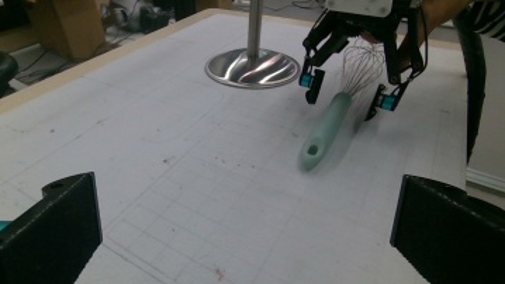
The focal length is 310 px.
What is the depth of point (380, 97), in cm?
32.3
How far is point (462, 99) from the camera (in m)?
0.399
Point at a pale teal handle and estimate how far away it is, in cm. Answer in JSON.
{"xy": [321, 137], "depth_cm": 30.3}
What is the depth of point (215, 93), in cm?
42.3
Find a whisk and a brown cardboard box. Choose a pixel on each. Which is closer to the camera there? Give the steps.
Whisk: pixel (363, 54), depth ≈ 51.7 cm
Brown cardboard box: pixel (65, 18), depth ≈ 190.8 cm
Depths: 51.7 < 190.8
Closer: whisk
